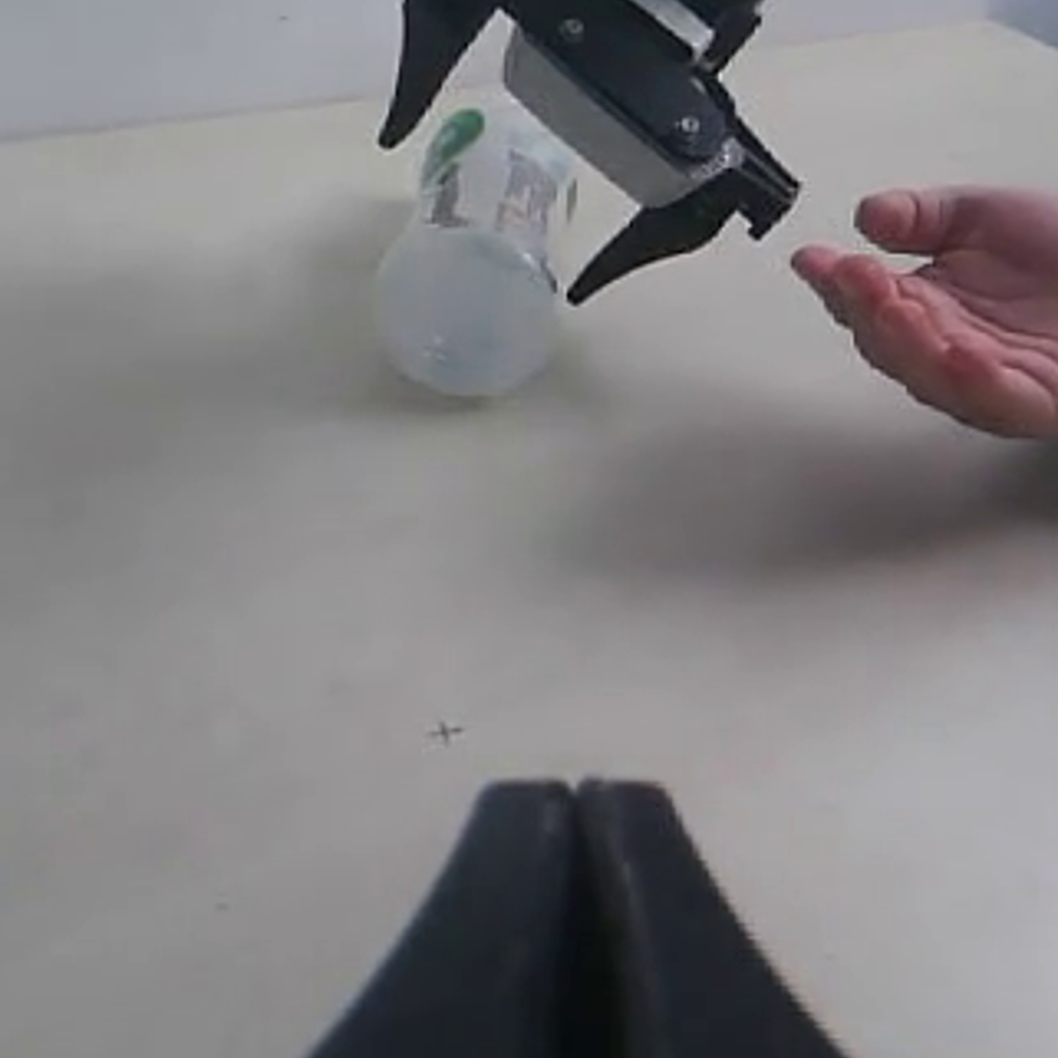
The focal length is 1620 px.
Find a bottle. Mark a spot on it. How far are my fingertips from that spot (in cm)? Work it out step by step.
Where the fingertips would meet: at (593, 903), depth ~ 12.0 cm
Bottle: at (472, 301), depth ~ 53.9 cm
Ahead = object depth - fingertip depth = 53.9 - 12.0 = 41.9 cm
Right of the fingertips ~ -3.4 cm
Down from the fingertips ~ -8.8 cm
Straight-line distance = sqrt(ahead**2 + right**2 + down**2) = sqrt(41.9**2 + (-3.4)**2 + (-8.8)**2) = 42.9 cm
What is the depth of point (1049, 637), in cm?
49.6
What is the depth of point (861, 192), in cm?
77.1
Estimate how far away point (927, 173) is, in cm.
80.3
